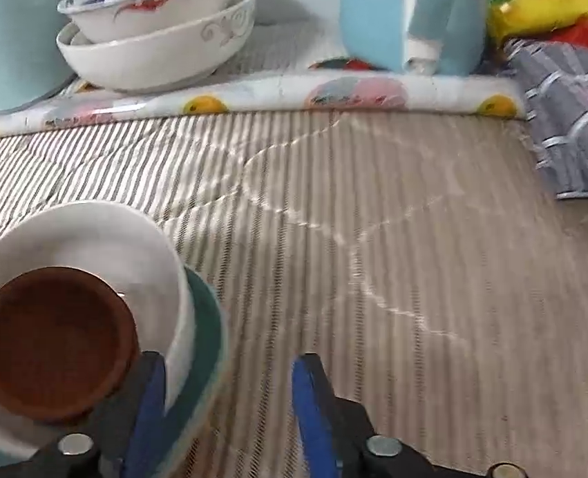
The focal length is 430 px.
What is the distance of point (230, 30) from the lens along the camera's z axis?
0.321 m

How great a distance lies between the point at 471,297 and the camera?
232 millimetres

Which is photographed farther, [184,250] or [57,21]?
[57,21]

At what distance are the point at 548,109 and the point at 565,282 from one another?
0.131 m

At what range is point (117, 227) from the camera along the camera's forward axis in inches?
7.09

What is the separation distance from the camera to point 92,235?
0.184m

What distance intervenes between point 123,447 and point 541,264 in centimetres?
26.2

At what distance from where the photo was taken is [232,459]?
0.599 feet

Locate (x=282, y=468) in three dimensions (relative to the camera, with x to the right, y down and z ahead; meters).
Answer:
(-0.002, 0.107, 0.179)

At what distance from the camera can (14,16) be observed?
12.59 inches

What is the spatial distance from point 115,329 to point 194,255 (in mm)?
98

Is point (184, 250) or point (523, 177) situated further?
point (523, 177)

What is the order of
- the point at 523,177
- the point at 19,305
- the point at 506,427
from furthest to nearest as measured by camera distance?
the point at 523,177 > the point at 506,427 > the point at 19,305

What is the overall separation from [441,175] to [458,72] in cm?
12.3

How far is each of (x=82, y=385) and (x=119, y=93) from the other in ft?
0.967

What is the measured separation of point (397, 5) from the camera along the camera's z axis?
1.006 ft

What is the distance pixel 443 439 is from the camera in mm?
184

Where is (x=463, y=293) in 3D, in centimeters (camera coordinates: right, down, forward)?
(10.0, 3.1, 23.4)

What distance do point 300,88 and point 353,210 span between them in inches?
4.59

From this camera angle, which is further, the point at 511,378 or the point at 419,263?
the point at 419,263

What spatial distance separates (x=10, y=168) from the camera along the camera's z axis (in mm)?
329

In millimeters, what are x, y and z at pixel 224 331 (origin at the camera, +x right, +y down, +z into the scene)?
(-30, 41, 181)

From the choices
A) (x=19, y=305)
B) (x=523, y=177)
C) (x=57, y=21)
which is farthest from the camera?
(x=57, y=21)
